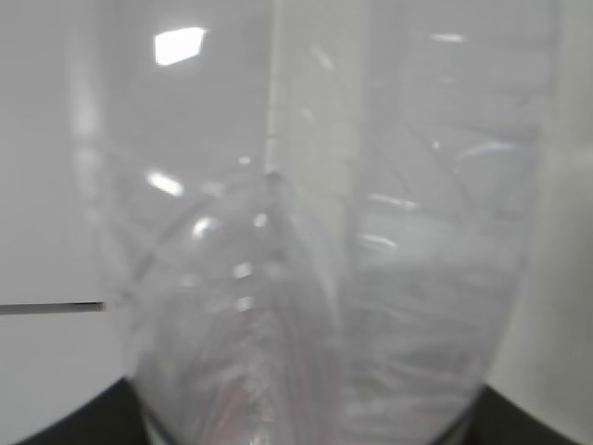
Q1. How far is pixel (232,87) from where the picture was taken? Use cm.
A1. 31.0 cm.

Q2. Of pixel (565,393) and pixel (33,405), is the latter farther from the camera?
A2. Yes

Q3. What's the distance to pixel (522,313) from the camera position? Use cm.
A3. Close to 22.7 cm.

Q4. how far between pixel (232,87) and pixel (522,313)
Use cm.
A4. 22.1 cm or so.

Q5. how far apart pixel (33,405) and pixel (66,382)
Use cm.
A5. Somewhere around 3.1 cm.

